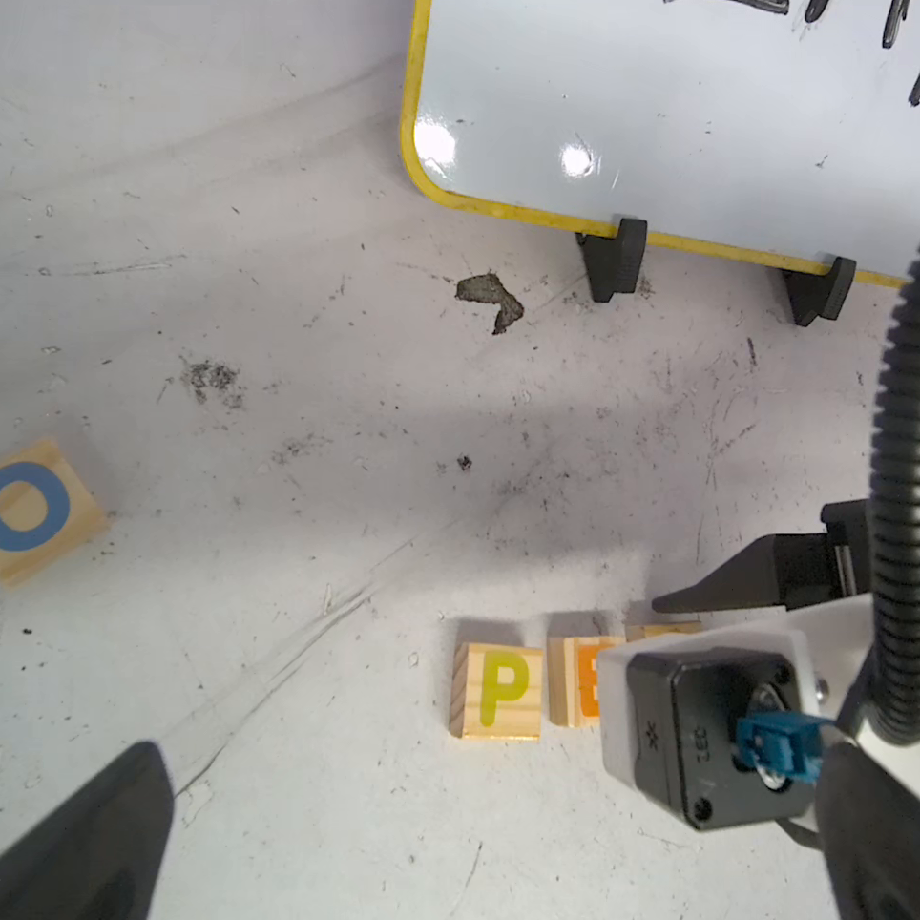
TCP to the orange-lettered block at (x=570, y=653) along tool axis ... 12 cm
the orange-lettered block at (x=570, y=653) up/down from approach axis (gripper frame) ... down: 10 cm
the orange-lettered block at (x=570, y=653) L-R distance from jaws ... right: 3 cm
